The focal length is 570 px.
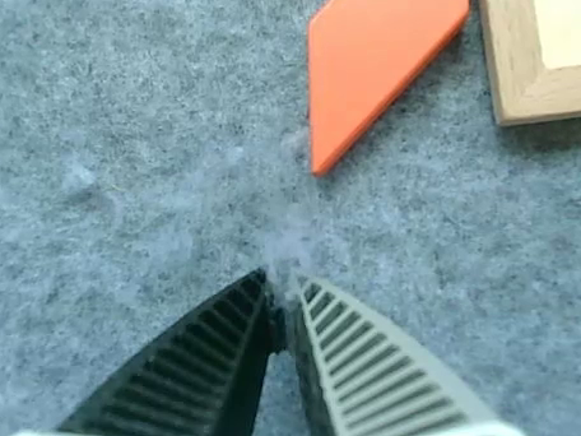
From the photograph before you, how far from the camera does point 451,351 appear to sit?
5.11 inches

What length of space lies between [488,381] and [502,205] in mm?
39

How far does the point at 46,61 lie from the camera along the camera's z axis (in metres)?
0.147

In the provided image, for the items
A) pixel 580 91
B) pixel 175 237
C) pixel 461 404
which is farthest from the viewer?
pixel 175 237

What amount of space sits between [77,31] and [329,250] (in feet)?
0.278

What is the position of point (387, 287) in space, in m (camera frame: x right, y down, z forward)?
(0.022, 0.016, 0.132)

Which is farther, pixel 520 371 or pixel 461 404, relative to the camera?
pixel 520 371

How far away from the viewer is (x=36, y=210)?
0.483 ft

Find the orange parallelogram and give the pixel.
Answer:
(387,21)

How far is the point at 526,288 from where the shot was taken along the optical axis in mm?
127

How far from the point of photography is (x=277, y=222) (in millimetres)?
137

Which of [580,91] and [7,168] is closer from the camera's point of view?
[580,91]

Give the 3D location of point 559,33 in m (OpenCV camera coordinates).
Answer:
(0.059, -0.040, 0.124)

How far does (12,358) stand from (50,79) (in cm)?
7.0

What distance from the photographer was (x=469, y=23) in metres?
0.131

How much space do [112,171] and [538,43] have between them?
104 mm

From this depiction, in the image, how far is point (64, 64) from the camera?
0.481 feet

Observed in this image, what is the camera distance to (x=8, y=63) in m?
0.149
